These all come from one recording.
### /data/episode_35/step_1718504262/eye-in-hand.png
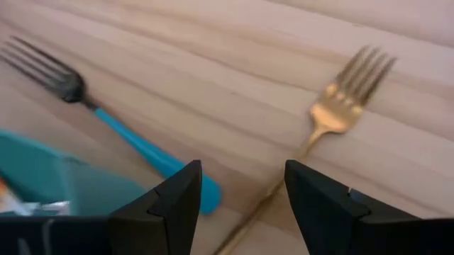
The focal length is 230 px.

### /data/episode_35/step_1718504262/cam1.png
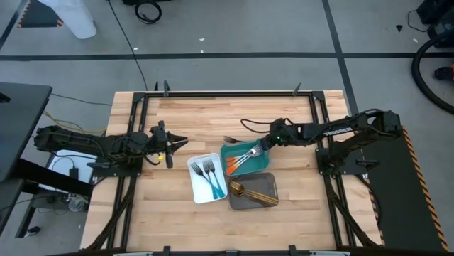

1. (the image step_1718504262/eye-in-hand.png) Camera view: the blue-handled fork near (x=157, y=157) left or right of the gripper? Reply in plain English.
For the blue-handled fork near (x=157, y=157), it's left.
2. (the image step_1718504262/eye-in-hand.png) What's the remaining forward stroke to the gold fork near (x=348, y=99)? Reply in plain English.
That'd be 38 mm.
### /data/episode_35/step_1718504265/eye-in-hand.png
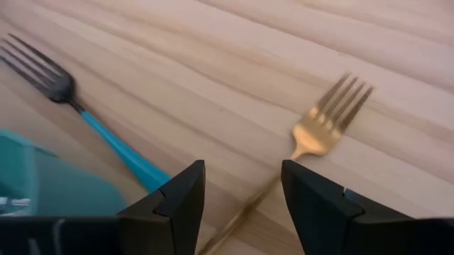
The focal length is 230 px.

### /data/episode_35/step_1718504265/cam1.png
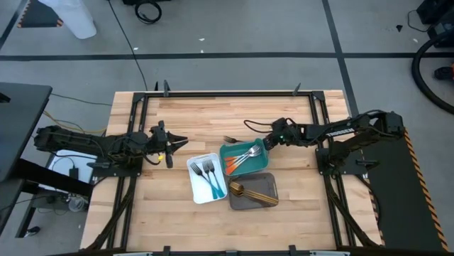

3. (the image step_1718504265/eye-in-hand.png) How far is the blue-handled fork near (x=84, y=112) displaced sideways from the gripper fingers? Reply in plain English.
Roughly 119 mm left for the blue-handled fork near (x=84, y=112).
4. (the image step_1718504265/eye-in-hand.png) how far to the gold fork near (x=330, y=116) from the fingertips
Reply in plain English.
The gap is 69 mm.
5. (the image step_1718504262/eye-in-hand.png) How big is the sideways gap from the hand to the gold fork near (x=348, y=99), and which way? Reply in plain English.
For the gold fork near (x=348, y=99): 63 mm right.
